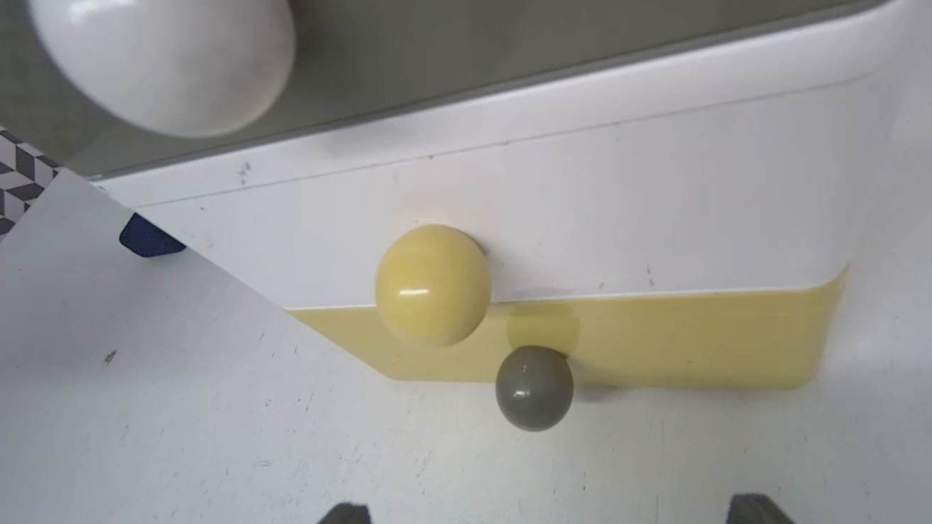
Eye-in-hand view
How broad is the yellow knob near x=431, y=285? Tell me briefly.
roughly 2.9 cm
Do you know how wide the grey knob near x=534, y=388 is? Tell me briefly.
Probably around 2.7 cm.
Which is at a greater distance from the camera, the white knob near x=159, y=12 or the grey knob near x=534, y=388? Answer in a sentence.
The grey knob is further away.
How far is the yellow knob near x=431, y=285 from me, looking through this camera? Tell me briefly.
11.2 cm or so.
